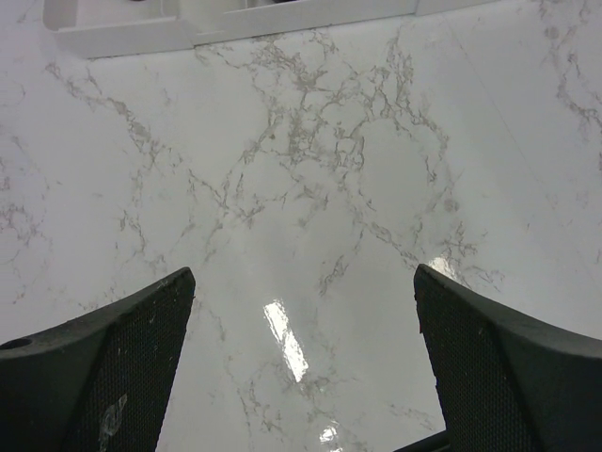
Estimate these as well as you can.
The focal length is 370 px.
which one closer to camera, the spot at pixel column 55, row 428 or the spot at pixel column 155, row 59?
the spot at pixel column 55, row 428
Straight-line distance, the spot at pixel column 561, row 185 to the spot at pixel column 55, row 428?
14.9 inches
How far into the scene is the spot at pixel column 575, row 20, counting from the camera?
13.6 inches
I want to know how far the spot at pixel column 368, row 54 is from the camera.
14.1 inches
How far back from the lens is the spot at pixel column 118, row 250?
13.8 inches
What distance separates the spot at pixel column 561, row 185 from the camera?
12.7 inches
